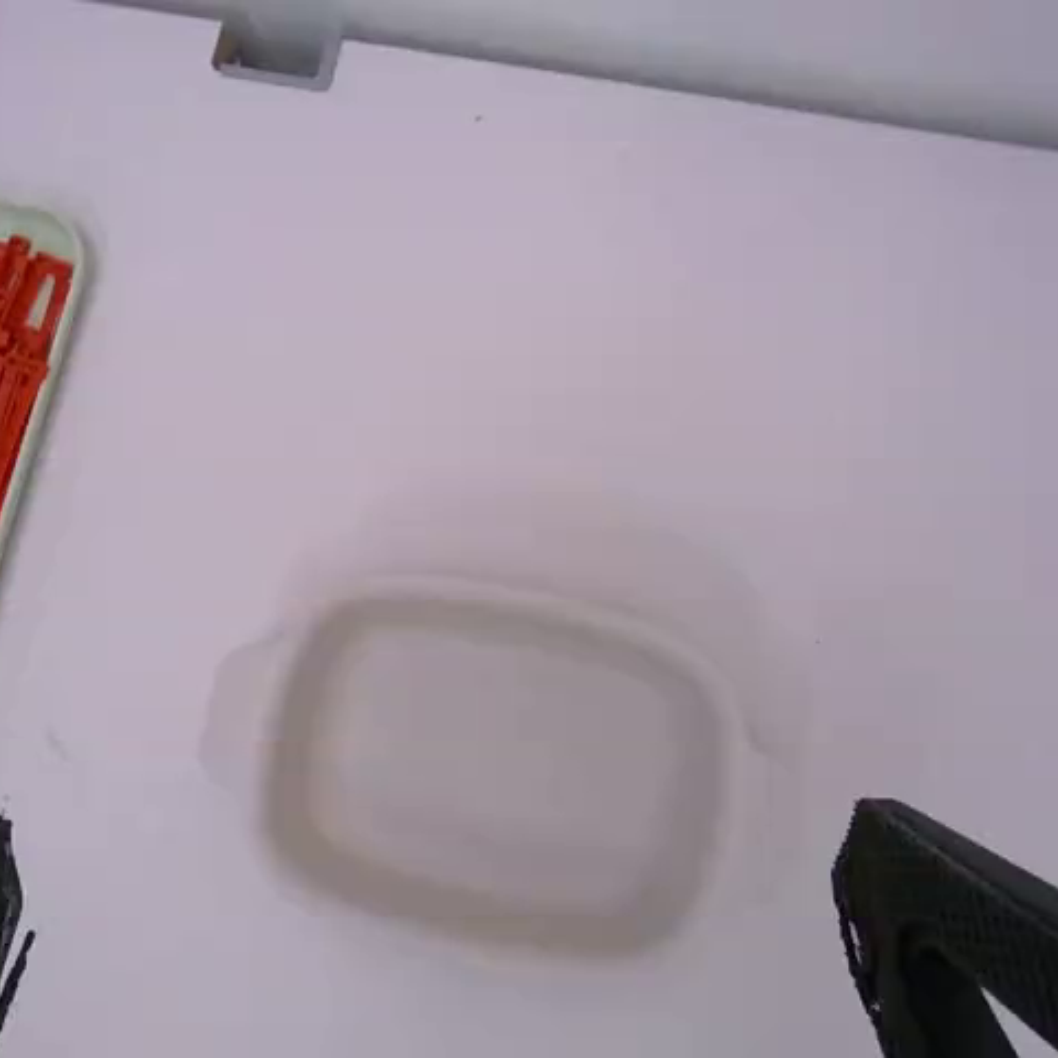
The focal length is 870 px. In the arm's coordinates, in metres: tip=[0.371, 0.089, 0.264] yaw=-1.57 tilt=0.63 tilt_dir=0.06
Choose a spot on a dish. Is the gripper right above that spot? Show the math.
Dish: pixel (492, 752)
Spot straight below the gripper: (468, 736)
Offset right in the picture ≈ 0.010 m
Offset up in the picture ≈ -0.007 m
Picture right, in the arm's axes = (cos(yaw), sin(yaw)) = (cos(-1.57), sin(-1.57)) = (0.001, -1.000)
Picture up, in the arm's axes = (-sin(yaw), cos(yaw)) = (1.000, 0.001)
Move = offset right × picture right + offset up × picture up = 0.010 × (0.001, -1.000) + (-0.007) × (1.000, 0.001) = (-0.007, -0.010) m
Goal = tip + move = (0.371, 0.089) + (-0.007, -0.010) = (0.364, 0.079) m
Distance to move = √((-0.007)² + (-0.010)²) = 0.012 m
Lined up (within 0.02 m)? 0.012 < 0.02, so yes
